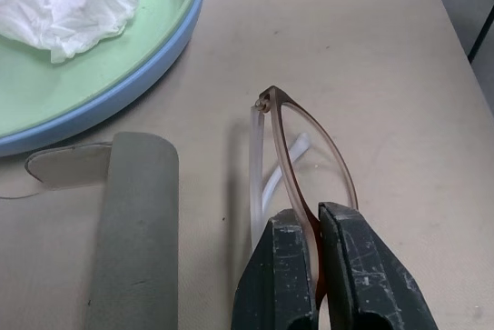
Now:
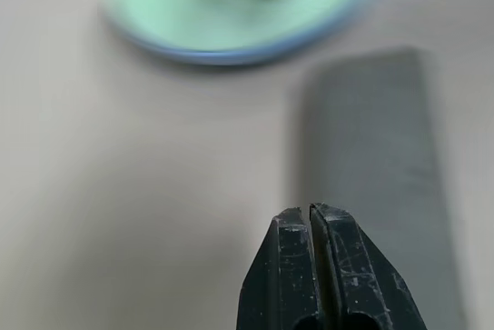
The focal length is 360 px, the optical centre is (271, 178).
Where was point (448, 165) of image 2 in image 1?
hidden
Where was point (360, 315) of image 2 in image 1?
on the gripper
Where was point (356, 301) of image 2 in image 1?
on the gripper
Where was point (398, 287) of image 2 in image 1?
on the gripper
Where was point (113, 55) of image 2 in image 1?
out of view
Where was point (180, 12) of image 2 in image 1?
out of view
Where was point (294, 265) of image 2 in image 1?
on the gripper
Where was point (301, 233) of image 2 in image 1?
on the gripper
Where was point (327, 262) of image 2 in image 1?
on the gripper
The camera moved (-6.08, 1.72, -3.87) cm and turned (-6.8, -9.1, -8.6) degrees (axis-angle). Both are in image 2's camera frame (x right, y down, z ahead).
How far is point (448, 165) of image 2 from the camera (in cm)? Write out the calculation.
Same point in image 1: hidden, so can't triangulate
Depth ≈ 16.3 cm
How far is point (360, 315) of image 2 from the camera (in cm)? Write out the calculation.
Same point in image 1: it moves with the camera, so can't triangulate
Depth ≈ 6.2 cm
